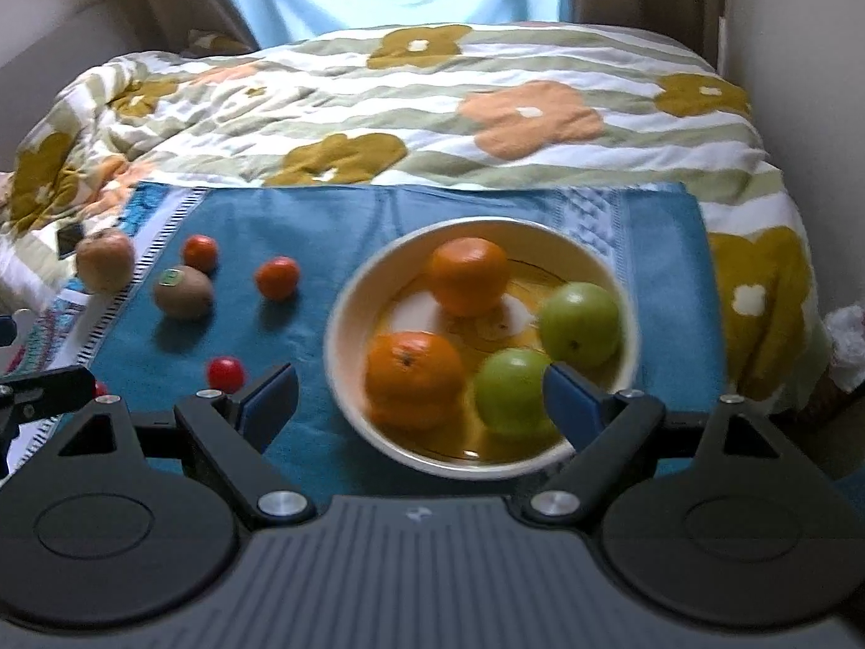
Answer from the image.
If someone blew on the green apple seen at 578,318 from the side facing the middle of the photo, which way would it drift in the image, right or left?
right
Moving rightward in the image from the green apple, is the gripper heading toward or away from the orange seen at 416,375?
away from
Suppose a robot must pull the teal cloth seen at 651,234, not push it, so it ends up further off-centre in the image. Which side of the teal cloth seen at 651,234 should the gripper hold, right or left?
right
